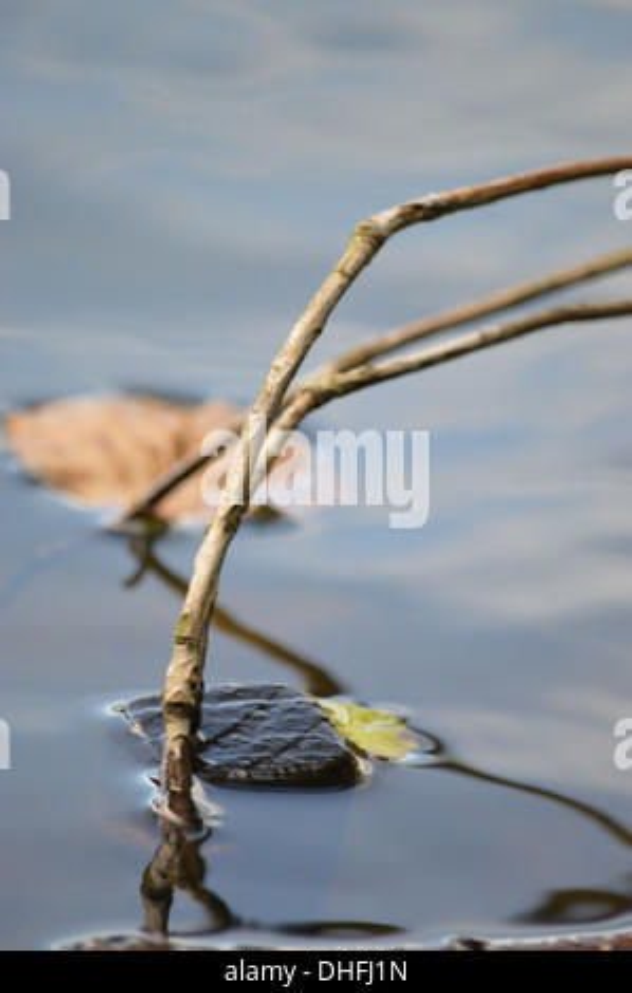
distance from camera to the yellow leaf at 370,729 - 47.1 cm
